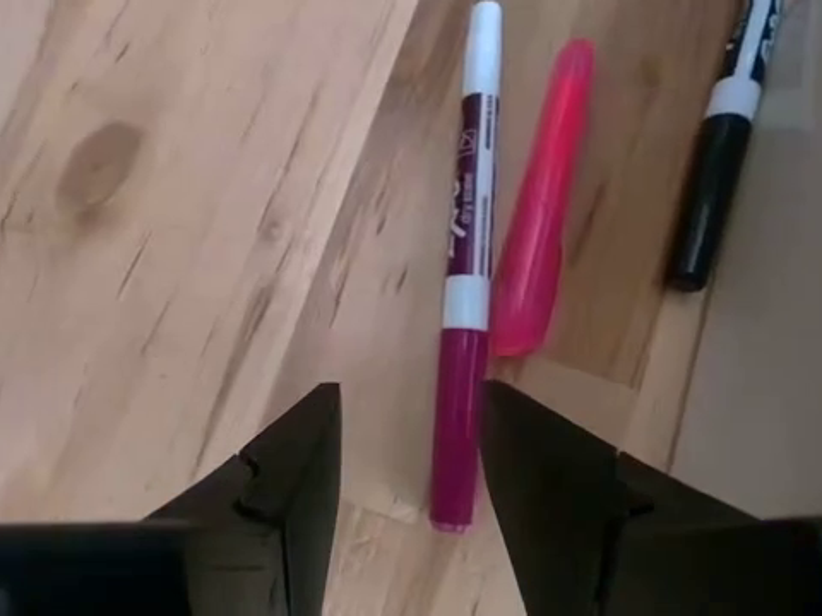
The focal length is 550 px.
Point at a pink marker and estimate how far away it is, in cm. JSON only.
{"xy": [540, 195], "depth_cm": 13.8}
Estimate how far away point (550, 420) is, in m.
0.085
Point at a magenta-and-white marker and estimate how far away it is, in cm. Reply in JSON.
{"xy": [458, 293], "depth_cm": 13.3}
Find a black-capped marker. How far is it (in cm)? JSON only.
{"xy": [716, 139], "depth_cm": 14.2}
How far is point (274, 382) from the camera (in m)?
0.139
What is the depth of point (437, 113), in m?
0.152
